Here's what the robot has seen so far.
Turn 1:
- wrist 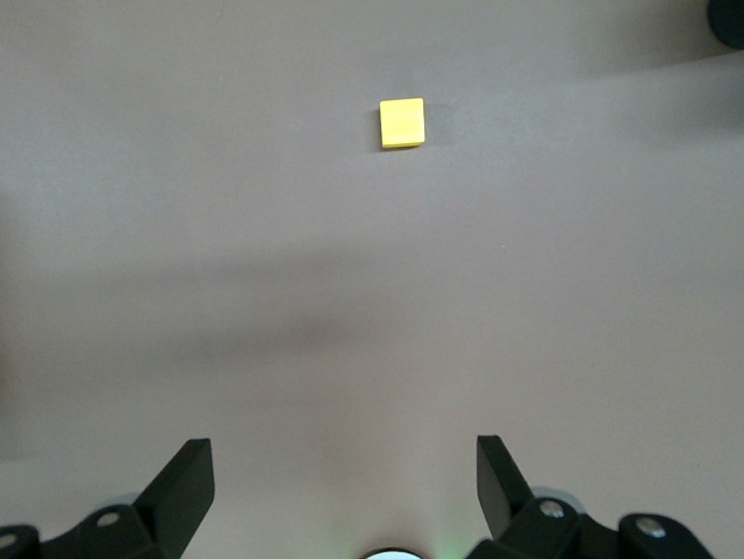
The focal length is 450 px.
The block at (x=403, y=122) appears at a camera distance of 51.9 centimeters.
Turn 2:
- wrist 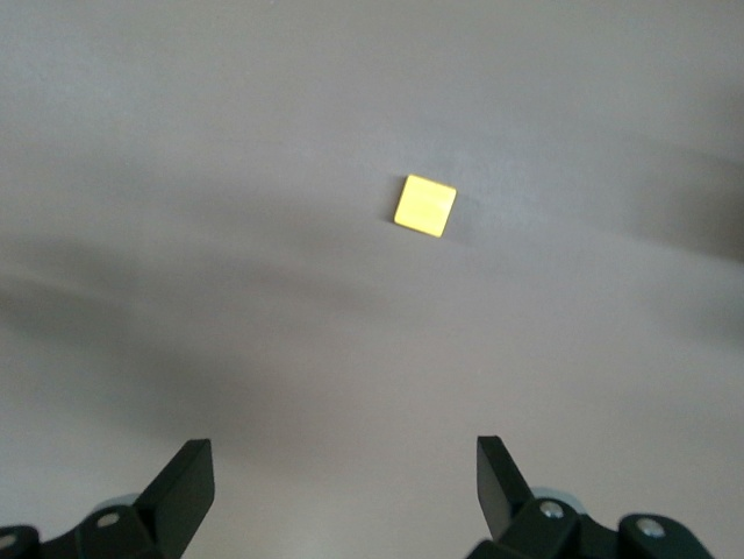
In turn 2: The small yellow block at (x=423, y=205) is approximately 5.4 centimeters in width.
